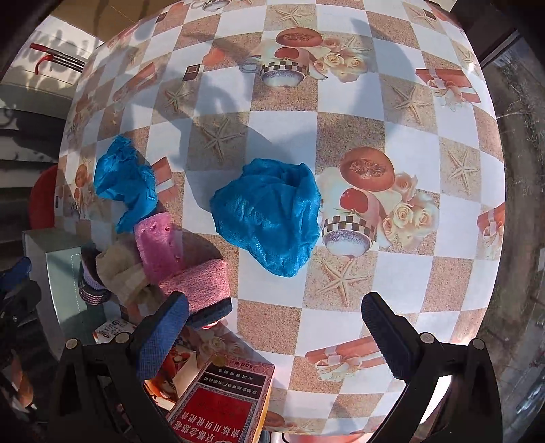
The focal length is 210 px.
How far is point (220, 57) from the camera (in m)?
0.18
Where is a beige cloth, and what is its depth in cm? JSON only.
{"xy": [119, 273], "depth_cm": 18.0}
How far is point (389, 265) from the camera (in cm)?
17.8
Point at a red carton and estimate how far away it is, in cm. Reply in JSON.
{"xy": [225, 402], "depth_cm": 14.4}
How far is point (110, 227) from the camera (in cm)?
22.9
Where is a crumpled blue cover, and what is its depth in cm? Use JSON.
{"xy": [269, 211], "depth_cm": 14.1}
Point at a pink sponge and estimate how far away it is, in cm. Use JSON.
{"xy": [160, 245], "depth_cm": 19.2}
